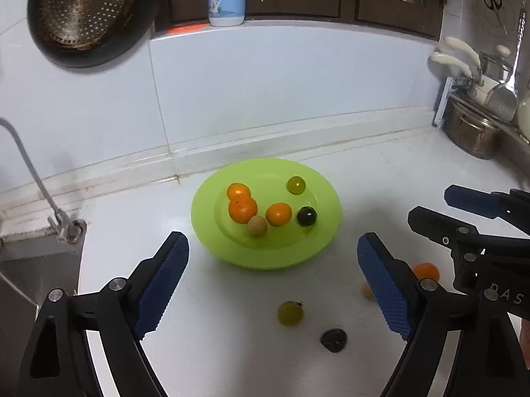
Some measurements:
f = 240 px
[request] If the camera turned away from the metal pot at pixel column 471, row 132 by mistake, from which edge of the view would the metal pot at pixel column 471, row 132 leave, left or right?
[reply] Right
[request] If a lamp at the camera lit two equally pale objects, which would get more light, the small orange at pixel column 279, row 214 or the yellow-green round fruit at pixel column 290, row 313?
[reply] The yellow-green round fruit
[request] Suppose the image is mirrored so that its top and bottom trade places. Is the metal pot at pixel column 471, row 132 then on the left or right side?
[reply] Right
